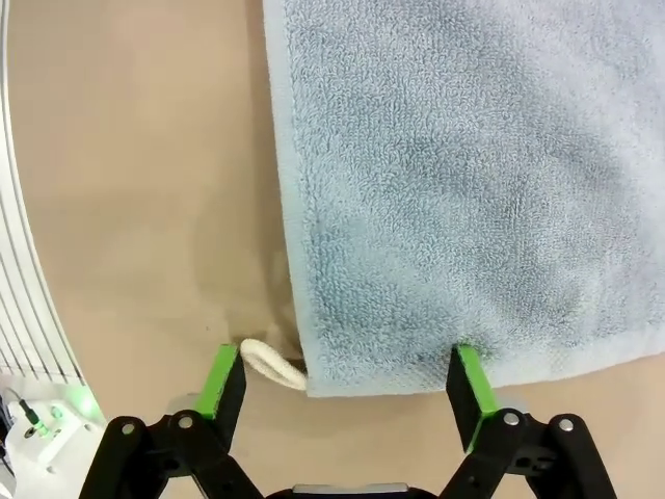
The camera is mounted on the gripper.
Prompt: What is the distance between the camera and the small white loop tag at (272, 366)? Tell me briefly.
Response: The depth of the small white loop tag at (272, 366) is 145 mm.

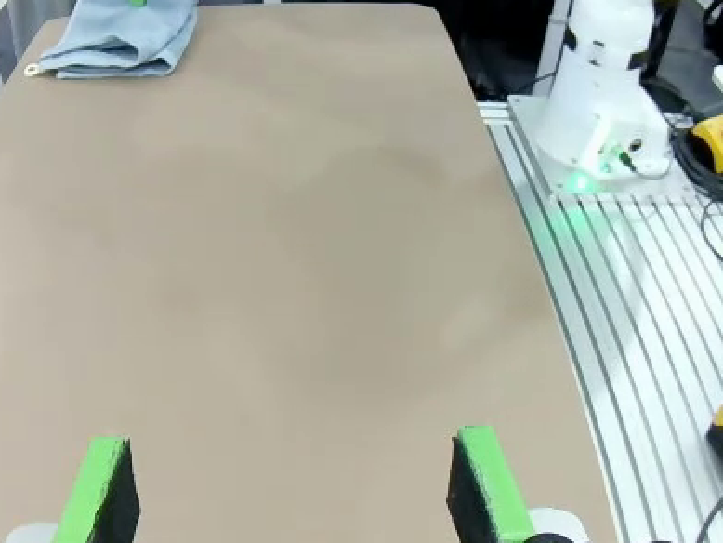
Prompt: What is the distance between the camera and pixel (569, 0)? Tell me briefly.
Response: The depth of pixel (569, 0) is 1942 mm.

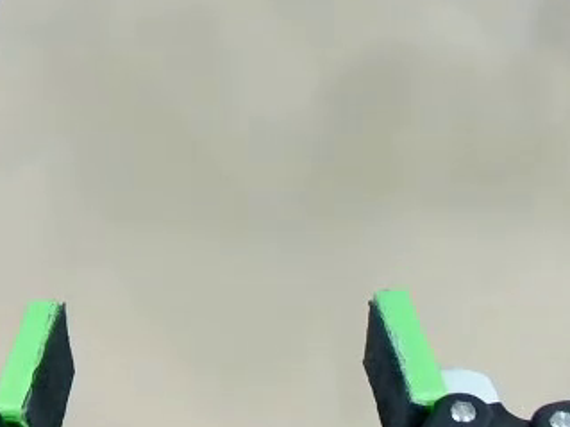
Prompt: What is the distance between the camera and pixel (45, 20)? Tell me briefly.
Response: The depth of pixel (45, 20) is 576 mm.

